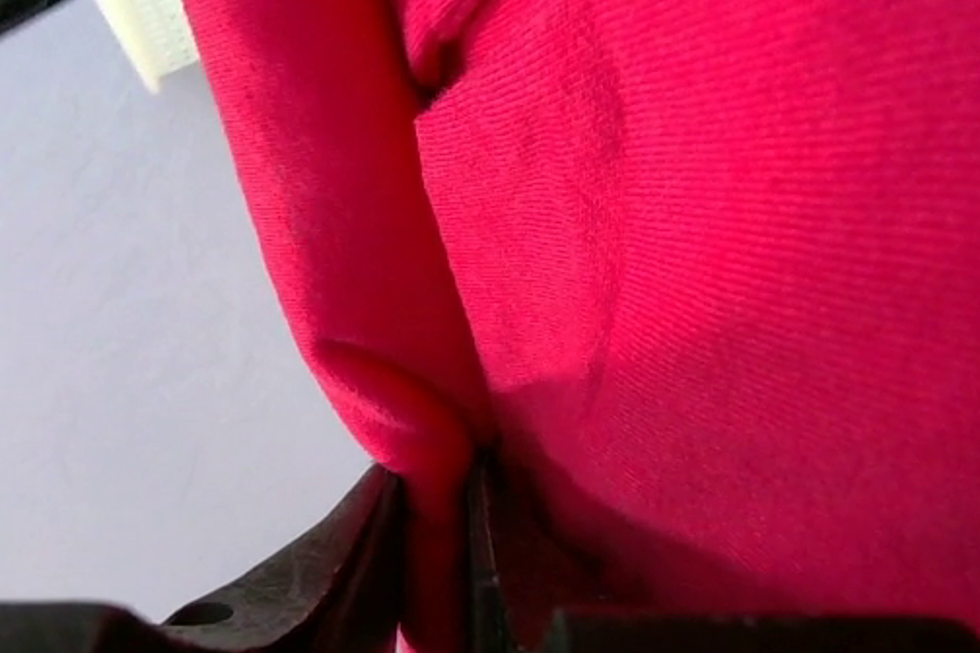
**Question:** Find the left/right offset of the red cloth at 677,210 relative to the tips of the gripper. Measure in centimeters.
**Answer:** Right 2.5cm

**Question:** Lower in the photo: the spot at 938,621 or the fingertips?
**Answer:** The spot at 938,621

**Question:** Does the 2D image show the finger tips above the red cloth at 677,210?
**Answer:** No

